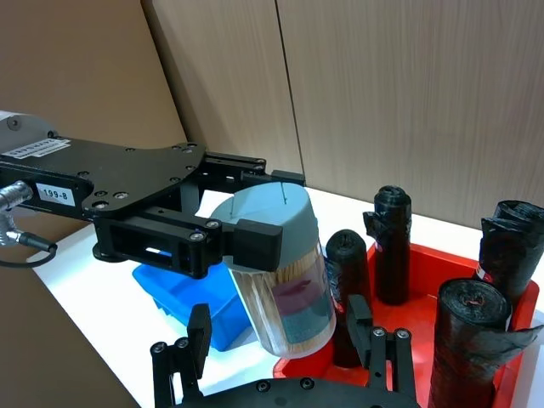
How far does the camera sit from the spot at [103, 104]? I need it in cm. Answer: Approximately 77.9 centimetres
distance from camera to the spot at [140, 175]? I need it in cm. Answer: Approximately 15.8 centimetres
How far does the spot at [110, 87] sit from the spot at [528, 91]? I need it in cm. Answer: Approximately 79.8 centimetres
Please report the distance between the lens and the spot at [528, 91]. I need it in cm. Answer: Approximately 40.2 centimetres
